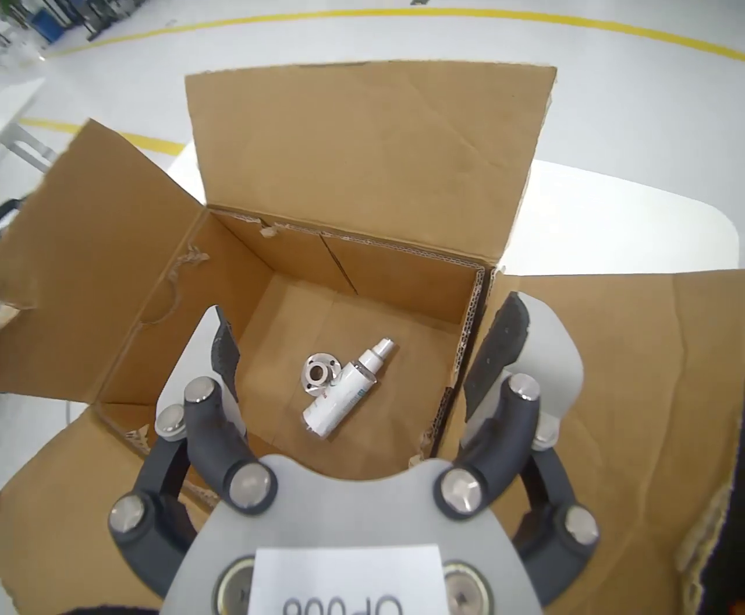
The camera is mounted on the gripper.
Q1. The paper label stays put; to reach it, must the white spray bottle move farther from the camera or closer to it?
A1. closer

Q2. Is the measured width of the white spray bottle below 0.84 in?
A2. no

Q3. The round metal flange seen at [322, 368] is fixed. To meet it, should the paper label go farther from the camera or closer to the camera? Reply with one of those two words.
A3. farther

